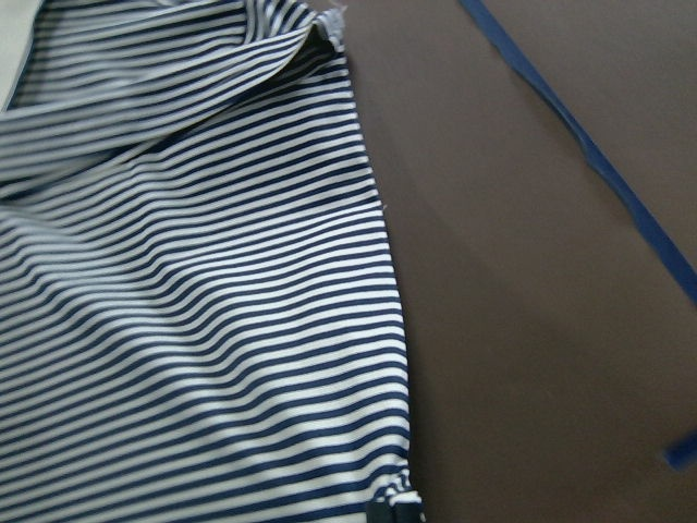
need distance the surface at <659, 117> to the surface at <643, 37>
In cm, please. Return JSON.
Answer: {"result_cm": 4.8}
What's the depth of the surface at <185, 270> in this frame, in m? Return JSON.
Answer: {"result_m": 0.306}
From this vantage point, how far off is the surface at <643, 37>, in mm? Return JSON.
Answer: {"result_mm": 291}
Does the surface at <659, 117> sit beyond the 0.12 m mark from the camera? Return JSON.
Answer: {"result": true}
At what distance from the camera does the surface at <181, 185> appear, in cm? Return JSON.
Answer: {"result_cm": 32.1}
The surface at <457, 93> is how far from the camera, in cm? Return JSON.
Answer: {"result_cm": 28.4}
